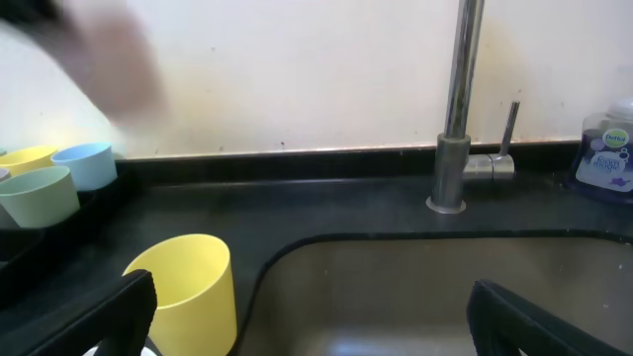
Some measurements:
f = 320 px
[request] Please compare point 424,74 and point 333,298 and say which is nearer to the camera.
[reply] point 333,298
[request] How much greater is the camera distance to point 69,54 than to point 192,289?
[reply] 0.190 m
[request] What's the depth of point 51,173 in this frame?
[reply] 0.403 m
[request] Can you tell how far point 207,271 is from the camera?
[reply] 0.258 m
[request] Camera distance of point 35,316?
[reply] 0.302 m
